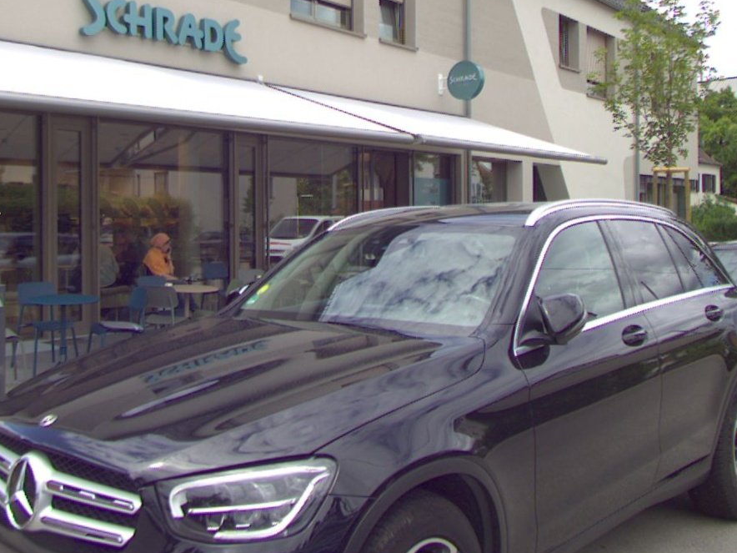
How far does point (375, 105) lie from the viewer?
12307mm

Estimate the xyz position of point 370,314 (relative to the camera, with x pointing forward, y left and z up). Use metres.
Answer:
(4.82, 0.00, -0.21)

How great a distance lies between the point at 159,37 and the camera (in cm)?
1040

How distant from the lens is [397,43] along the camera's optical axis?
1478 centimetres

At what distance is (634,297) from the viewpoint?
12.6 feet

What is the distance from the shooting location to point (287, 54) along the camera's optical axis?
1243 cm

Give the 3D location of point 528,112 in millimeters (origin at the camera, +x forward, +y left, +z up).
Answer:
(18841, -3499, 3526)

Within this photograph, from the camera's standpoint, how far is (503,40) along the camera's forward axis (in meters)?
17.9

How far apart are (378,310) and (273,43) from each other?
826 cm

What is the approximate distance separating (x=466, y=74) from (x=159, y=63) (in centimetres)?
712

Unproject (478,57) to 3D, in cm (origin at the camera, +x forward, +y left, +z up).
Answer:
(1708, -222, 431)

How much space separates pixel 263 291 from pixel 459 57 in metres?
13.2

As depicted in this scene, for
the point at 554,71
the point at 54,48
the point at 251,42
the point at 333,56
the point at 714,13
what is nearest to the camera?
the point at 54,48

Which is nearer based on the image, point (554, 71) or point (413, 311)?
point (413, 311)

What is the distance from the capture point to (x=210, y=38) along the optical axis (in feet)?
36.0

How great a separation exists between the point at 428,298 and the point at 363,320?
405 millimetres

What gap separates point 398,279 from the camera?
485cm

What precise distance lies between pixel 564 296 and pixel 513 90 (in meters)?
14.7

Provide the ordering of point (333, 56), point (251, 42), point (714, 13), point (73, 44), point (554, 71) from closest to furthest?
point (73, 44) → point (251, 42) → point (333, 56) → point (714, 13) → point (554, 71)

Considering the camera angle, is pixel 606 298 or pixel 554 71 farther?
pixel 554 71

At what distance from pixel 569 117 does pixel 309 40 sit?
9.57 meters

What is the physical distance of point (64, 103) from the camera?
242 inches
